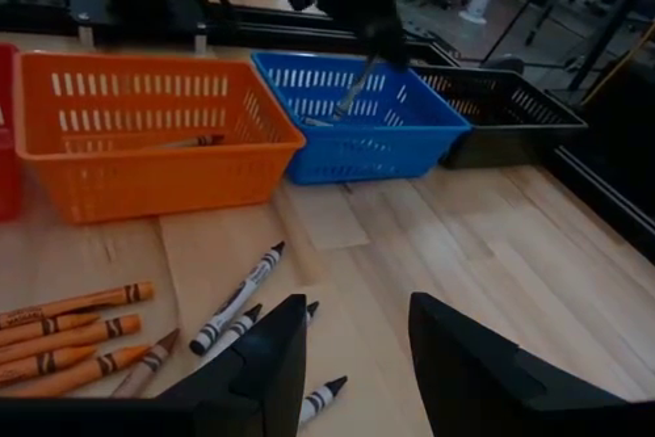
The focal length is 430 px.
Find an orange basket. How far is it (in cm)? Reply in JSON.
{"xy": [109, 106], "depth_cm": 29.7}
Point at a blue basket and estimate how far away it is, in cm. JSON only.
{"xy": [398, 130], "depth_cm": 30.5}
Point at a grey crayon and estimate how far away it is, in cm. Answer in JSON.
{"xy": [319, 399], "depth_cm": 20.4}
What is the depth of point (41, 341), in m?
0.191
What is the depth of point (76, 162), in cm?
20.6
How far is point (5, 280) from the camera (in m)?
0.214
